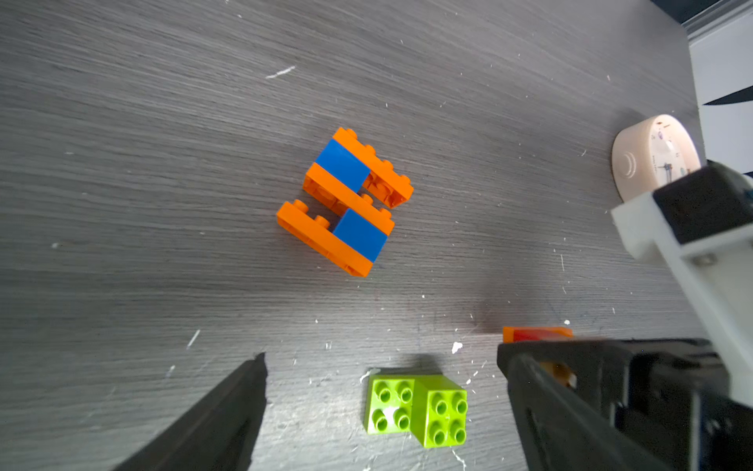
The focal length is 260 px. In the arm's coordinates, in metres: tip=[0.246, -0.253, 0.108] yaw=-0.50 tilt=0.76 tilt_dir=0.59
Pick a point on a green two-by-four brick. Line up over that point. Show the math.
Green two-by-four brick: pixel (417, 404)
Spot straight below the gripper: (325, 332)
Offset right in the picture ≈ 0.061 m
Offset up in the picture ≈ -0.047 m
Picture right, in the arm's axes = (cos(yaw), sin(yaw)) = (cos(-0.50), sin(-0.50)) = (0.878, -0.479)
Picture up, in the arm's axes = (-sin(yaw), cos(yaw)) = (0.479, 0.878)
Move = offset right × picture right + offset up × picture up = 0.061 × (0.878, -0.479) + (-0.047) × (0.479, 0.878) = (0.031, -0.070) m
Goal = tip + move = (0.246, -0.253) + (0.031, -0.070) = (0.277, -0.323) m
Distance to move = √(0.031² + (-0.070)²) = 0.077 m
Lined up before the move (within 0.02 m)? 0.077 ≥ 0.02, so no
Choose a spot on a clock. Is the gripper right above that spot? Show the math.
Clock: pixel (655, 156)
Spot straight below the gripper: (325, 332)
Offset right in the picture ≈ 0.394 m
Offset up in the picture ≈ 0.172 m
Picture right, in the arm's axes = (cos(yaw), sin(yaw)) = (cos(-0.50), sin(-0.50)) = (0.878, -0.479)
Picture up, in the arm's axes = (-sin(yaw), cos(yaw)) = (0.479, 0.878)
Move = offset right × picture right + offset up × picture up = 0.394 × (0.878, -0.479) + 0.172 × (0.479, 0.878) = (0.428, -0.038) m
Goal = tip + move = (0.246, -0.253) + (0.428, -0.038) = (0.674, -0.291) m
Distance to move = √(0.428² + (-0.038)²) = 0.430 m
Lined up (within 0.02 m)? 0.430 ≥ 0.02, so no
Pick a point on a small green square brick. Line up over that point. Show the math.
Small green square brick: pixel (390, 388)
Spot straight below the gripper: (325, 332)
Offset right in the picture ≈ 0.045 m
Offset up in the picture ≈ -0.037 m
Picture right, in the arm's axes = (cos(yaw), sin(yaw)) = (cos(-0.50), sin(-0.50)) = (0.878, -0.479)
Picture up, in the arm's axes = (-sin(yaw), cos(yaw)) = (0.479, 0.878)
Move = offset right × picture right + offset up × picture up = 0.045 × (0.878, -0.479) + (-0.037) × (0.479, 0.878) = (0.022, -0.054) m
Goal = tip + move = (0.246, -0.253) + (0.022, -0.054) = (0.268, -0.307) m
Distance to move = √(0.022² + (-0.054)²) = 0.058 m
Lined up before the move (within 0.02 m)? 0.058 ≥ 0.02, so no
